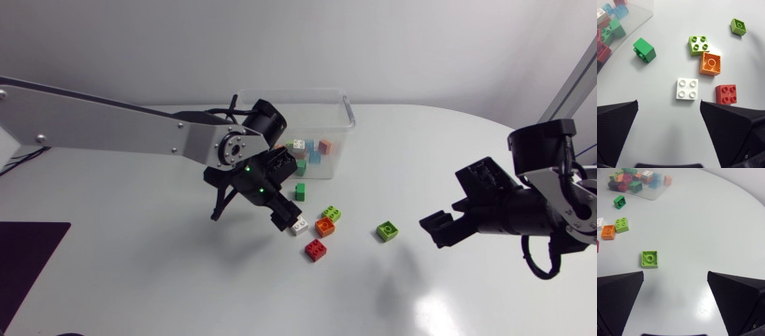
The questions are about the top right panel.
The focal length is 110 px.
Operator: Guess how far the dark green brick at (x=644, y=49) is from the lens. [millimeters]
Robot: Approximately 157 millimeters.
Operator: How about the dark green brick at (x=644, y=49), does it exceed 50 millimeters across?
Robot: No.
Operator: How much jaw opening does the white brick at (x=687, y=88) require, in millimeters?
Robot: Approximately 32 millimeters.
Operator: Looking at this photo, what's the depth of the four-stud light green brick at (x=699, y=45), in millimeters?
Robot: Approximately 166 millimeters.
